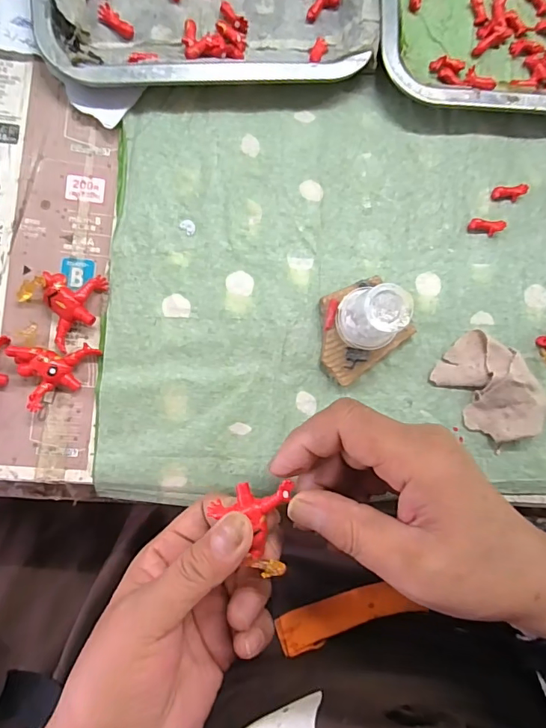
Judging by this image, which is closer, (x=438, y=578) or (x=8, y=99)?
(x=438, y=578)

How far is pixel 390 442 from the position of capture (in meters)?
0.20

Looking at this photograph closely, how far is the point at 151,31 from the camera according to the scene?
11.49 inches

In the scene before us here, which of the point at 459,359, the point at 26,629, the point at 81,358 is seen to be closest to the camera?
the point at 81,358

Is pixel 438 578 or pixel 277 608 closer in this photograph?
pixel 438 578

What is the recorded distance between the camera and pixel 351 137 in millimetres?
303

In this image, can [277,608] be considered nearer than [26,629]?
Yes

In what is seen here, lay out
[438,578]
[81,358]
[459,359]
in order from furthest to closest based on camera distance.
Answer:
[459,359]
[81,358]
[438,578]

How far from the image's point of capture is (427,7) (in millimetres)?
312

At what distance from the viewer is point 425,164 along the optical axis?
12.13 inches

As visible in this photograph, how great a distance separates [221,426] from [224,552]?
0.08 metres

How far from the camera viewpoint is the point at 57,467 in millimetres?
269

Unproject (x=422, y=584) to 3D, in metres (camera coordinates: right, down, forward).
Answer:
(0.062, 0.092, 0.187)

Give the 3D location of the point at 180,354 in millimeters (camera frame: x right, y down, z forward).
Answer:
(-58, -6, 280)

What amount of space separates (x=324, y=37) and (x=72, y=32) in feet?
0.53

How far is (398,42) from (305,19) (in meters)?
0.07

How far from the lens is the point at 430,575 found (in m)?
0.19

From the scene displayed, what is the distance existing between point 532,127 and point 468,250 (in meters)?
0.10

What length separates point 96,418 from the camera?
0.894 ft

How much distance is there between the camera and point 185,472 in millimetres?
275

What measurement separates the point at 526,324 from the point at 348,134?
0.584ft

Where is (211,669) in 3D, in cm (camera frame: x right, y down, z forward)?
(-3.4, 16.6, 24.4)

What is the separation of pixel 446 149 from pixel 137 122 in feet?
0.68
